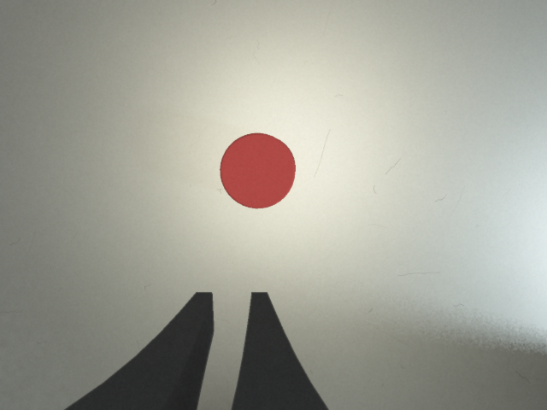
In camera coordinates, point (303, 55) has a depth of 0.280 m.
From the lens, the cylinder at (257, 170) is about 0.246 m away.
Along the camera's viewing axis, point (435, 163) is 0.284 m out.
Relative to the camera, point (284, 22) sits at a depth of 0.279 m.
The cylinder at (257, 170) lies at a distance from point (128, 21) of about 0.125 m.
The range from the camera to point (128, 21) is 0.283 m.
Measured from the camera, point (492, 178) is 0.283 m away.
